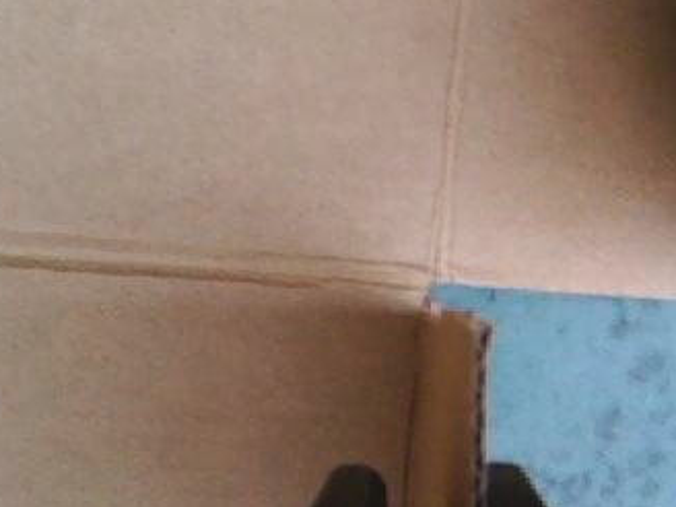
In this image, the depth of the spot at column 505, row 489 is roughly 10.9 centimetres.
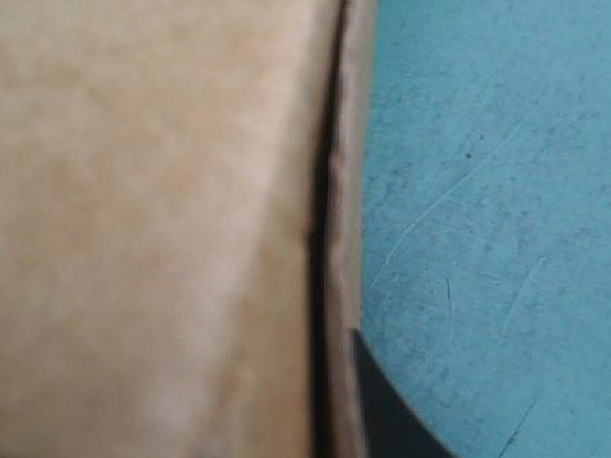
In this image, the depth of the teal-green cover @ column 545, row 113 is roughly 26.8 centimetres.
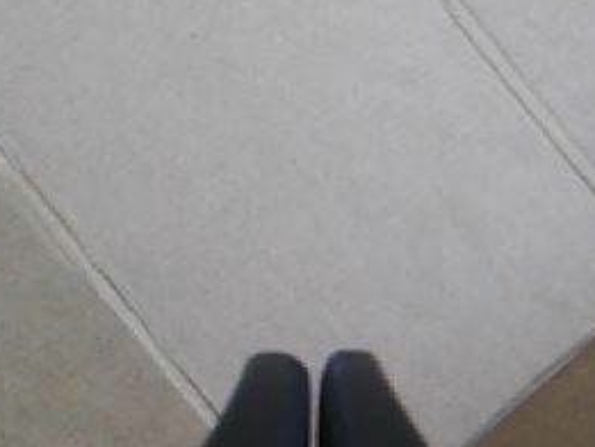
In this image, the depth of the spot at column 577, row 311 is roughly 25.9 centimetres.
